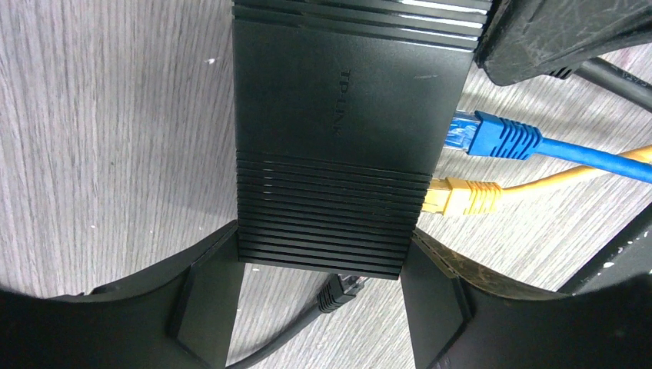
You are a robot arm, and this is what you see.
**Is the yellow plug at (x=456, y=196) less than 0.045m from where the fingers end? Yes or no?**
No.

